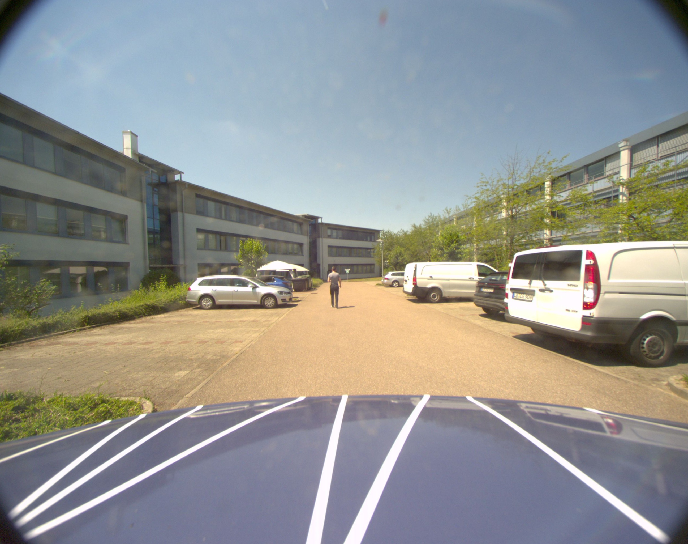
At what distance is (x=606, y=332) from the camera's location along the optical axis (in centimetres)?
340

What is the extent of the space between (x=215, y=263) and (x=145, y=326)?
17597 millimetres

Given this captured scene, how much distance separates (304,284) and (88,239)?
13.3m

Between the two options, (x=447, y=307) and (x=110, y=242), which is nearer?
(x=447, y=307)

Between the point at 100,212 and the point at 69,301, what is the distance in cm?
552

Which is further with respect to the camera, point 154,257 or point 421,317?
point 154,257

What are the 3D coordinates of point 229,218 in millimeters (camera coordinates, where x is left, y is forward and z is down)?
(12236, 25474, -5928)

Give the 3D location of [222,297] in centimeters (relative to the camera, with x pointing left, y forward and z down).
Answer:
(523, 1031, 98)

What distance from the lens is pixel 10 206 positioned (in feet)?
36.6

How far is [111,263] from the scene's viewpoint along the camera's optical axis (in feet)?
50.6

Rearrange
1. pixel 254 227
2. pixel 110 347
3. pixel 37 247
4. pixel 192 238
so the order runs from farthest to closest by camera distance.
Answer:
pixel 254 227 > pixel 192 238 > pixel 37 247 > pixel 110 347

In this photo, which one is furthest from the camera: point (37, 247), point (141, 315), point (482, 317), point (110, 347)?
point (37, 247)

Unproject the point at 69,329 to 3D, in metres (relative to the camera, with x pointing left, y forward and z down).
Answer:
(7.49, 6.56, 1.49)

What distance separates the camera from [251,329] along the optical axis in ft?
23.8

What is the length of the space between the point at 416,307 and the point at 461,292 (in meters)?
2.18

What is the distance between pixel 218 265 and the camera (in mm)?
24276

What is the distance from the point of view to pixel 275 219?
32.0 metres

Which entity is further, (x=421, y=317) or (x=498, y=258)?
(x=498, y=258)

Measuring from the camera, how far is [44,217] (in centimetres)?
1223

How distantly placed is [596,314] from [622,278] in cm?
68

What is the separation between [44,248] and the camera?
12.1 m

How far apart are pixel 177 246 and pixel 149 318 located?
47.4ft

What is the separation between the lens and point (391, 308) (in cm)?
1048
